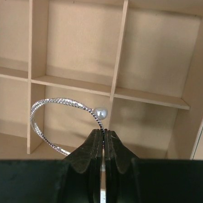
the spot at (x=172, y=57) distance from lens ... 0.17 meters
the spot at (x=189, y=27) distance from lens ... 0.16 meters
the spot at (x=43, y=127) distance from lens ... 0.22 meters
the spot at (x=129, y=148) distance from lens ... 0.21 meters
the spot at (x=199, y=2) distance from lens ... 0.12 meters
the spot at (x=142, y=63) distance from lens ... 0.18 meters
